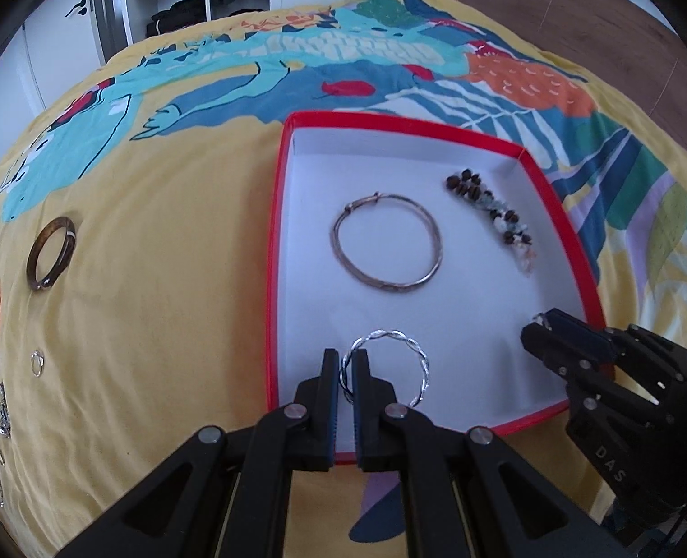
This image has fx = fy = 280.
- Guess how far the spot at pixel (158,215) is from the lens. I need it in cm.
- The spot at pixel (158,215) sits about 16.4 cm away.
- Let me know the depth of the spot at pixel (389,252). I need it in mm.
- Around 168 mm.
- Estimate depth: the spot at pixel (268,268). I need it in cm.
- 12.0 cm from the camera.
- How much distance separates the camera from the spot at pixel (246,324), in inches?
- 5.4 in from the camera.
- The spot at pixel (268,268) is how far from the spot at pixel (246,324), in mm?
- Looks like 38 mm.
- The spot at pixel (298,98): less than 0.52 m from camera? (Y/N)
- Y.
